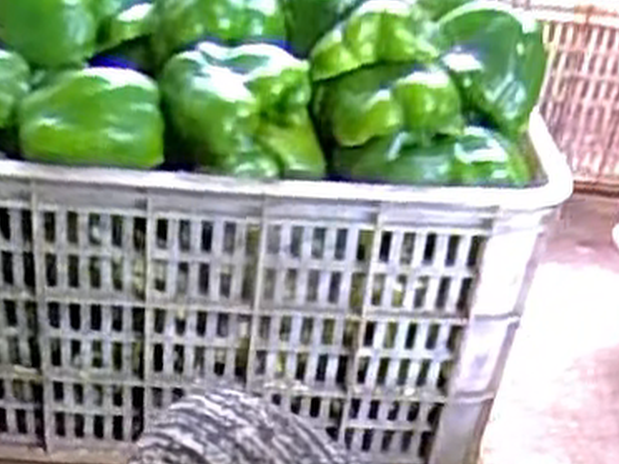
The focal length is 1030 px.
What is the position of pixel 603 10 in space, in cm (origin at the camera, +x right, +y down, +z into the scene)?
(41.0, -30.8, 153.8)

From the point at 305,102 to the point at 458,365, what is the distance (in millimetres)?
243

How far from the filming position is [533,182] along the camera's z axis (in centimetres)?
75.2

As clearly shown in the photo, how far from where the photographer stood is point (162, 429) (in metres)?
0.41

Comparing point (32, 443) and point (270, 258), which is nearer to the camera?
point (270, 258)

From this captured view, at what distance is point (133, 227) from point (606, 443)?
648mm

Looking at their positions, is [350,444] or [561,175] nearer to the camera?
[561,175]

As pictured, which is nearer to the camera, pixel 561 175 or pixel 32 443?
pixel 561 175

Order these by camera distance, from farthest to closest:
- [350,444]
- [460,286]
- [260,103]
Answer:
1. [350,444]
2. [460,286]
3. [260,103]

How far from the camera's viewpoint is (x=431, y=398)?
0.83 meters

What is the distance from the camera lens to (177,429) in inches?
16.02

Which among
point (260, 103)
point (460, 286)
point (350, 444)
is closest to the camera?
point (260, 103)

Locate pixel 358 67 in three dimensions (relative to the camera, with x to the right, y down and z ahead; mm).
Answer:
(33, -114, 747)

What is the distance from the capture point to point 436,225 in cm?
74.2

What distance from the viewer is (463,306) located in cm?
78.9

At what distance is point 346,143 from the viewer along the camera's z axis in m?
0.73

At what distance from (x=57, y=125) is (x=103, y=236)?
0.306 ft

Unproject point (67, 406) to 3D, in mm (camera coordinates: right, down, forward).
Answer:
(-197, 142, 821)

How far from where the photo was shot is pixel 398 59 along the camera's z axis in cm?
74.3

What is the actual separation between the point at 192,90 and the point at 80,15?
11.8cm

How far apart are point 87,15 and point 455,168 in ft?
0.94

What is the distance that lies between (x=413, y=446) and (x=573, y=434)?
0.33 metres

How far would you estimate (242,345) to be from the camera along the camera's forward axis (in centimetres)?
79.8
